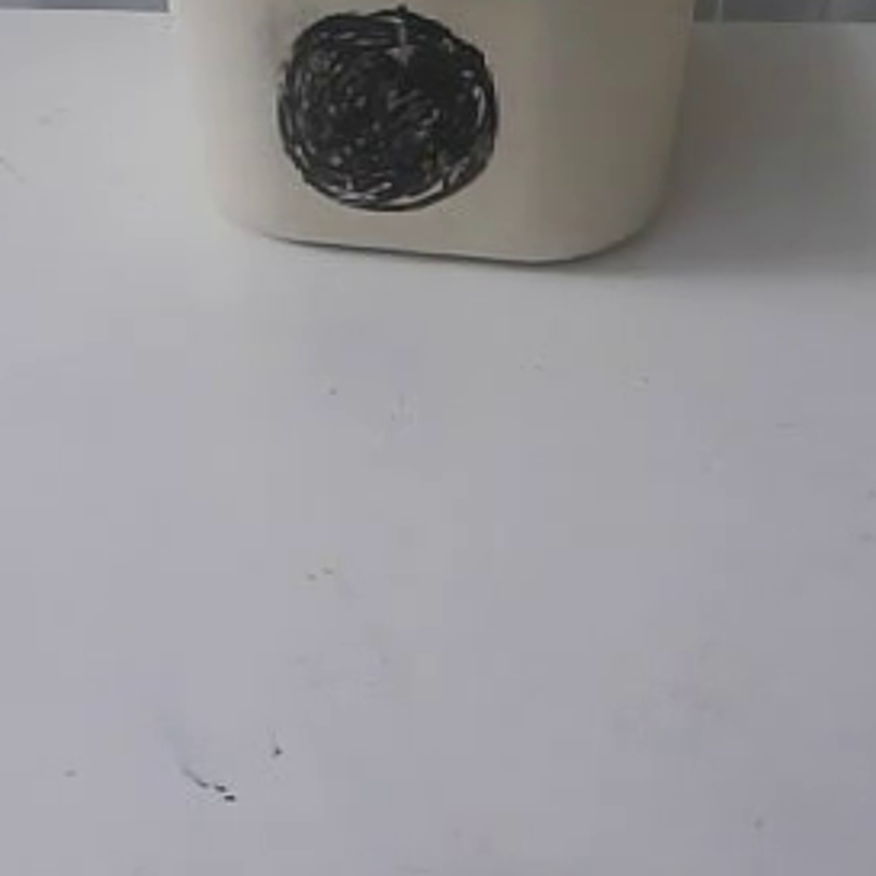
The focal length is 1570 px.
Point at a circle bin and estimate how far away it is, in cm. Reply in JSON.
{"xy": [476, 97], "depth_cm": 45.8}
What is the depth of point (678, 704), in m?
0.350
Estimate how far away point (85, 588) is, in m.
0.378
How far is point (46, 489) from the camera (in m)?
0.409
